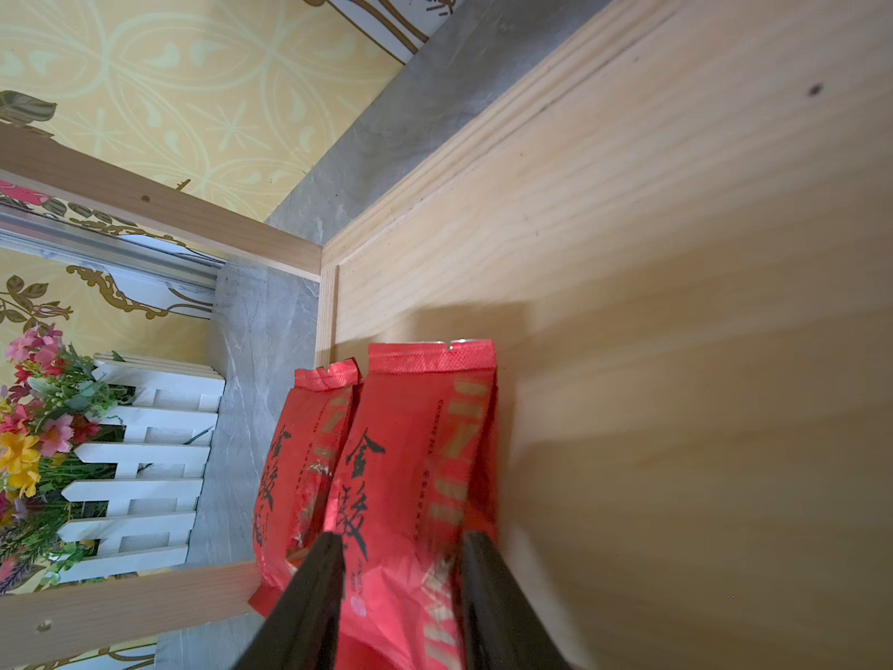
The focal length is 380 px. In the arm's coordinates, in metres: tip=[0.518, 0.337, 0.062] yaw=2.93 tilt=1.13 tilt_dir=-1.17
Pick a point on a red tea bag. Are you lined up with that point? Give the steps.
Red tea bag: pixel (318, 410)
Where the gripper would land if lowered vertically: (405, 550)
Offset right in the image ≈ -0.066 m
Offset up in the image ≈ 0.044 m
Image right, in the arm's axes = (cos(yaw), sin(yaw)) = (cos(2.93), sin(2.93)) = (-0.978, 0.210)
Image up, in the arm's axes = (-sin(yaw), cos(yaw)) = (-0.210, -0.978)
Move = offset right × image right + offset up × image up = -0.066 × (-0.978, 0.210) + 0.044 × (-0.210, -0.978) = (0.055, -0.057) m
Target = tip + move = (0.518, 0.337) + (0.055, -0.057) = (0.573, 0.280) m
Distance to move = √(0.055² + (-0.057)²) = 0.079 m
Lined up (within 0.02 m)? 0.079 ≥ 0.02, so no
